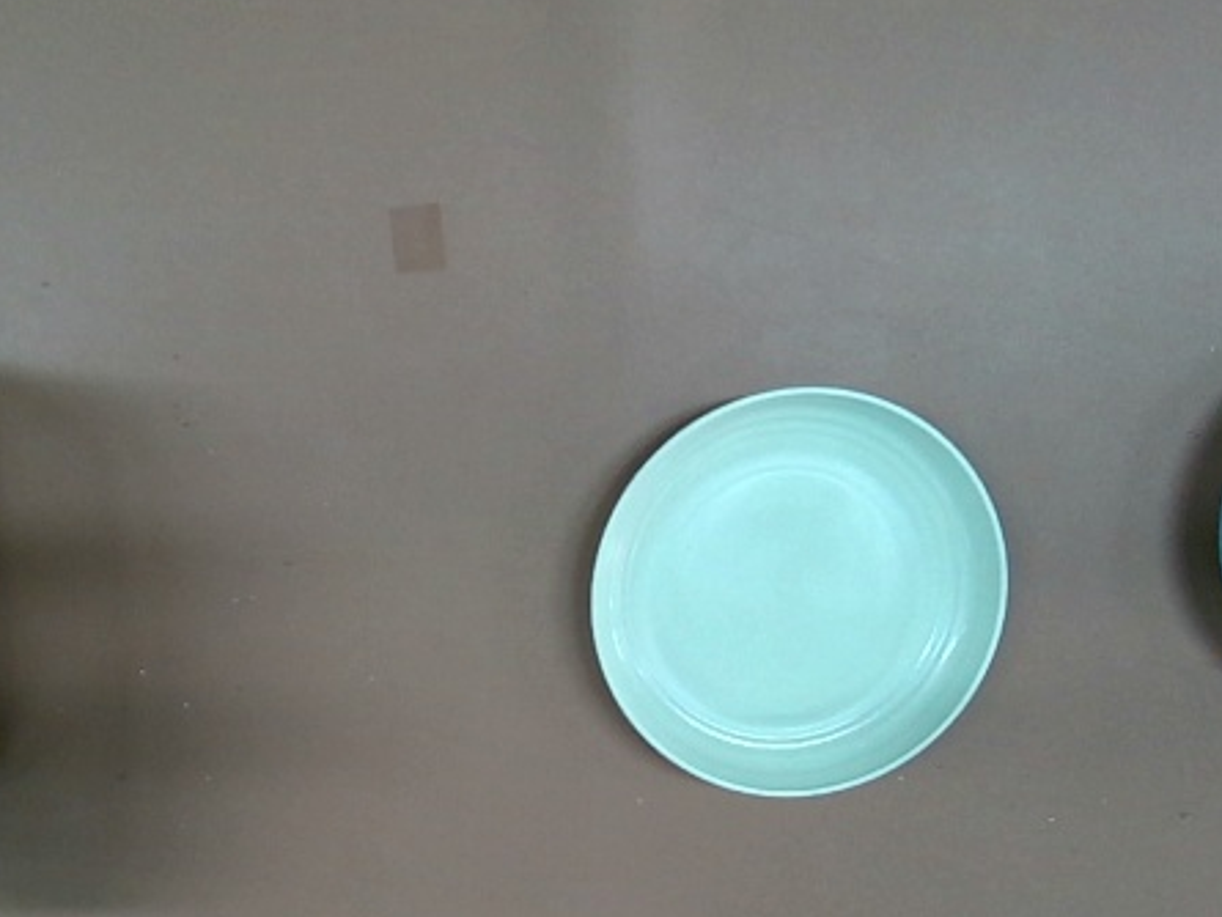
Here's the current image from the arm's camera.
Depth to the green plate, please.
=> ~51.7 centimetres
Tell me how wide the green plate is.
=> ~19.8 centimetres
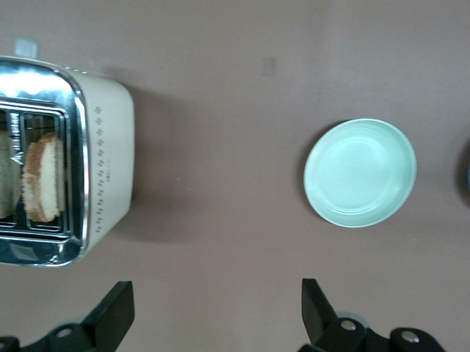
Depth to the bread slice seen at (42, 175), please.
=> ~29.5 centimetres
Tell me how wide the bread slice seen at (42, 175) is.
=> ~4.1 centimetres
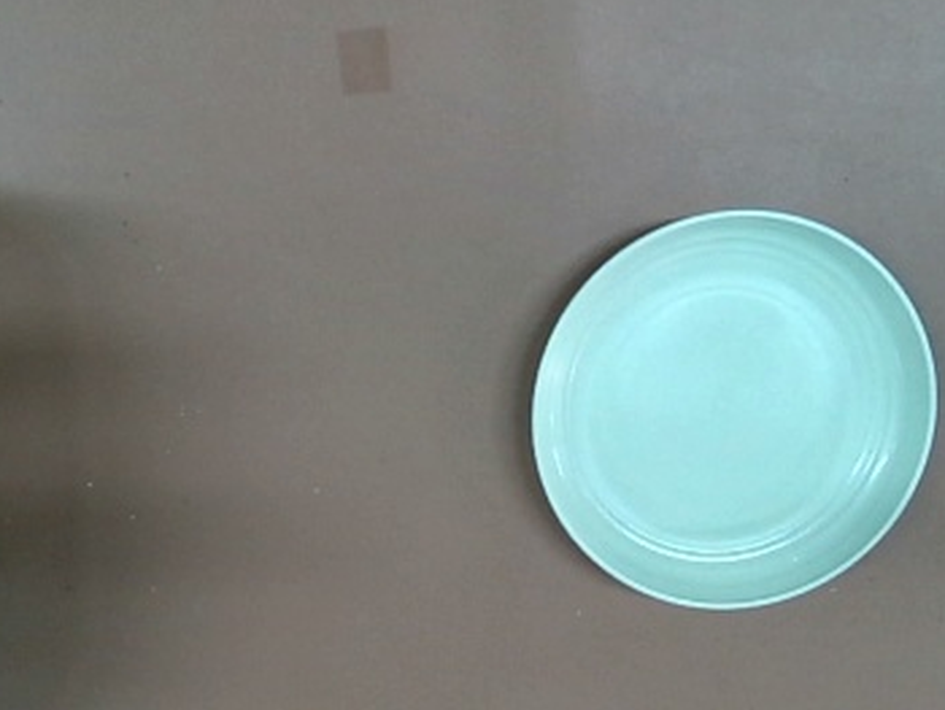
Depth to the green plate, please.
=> ~52.3 centimetres
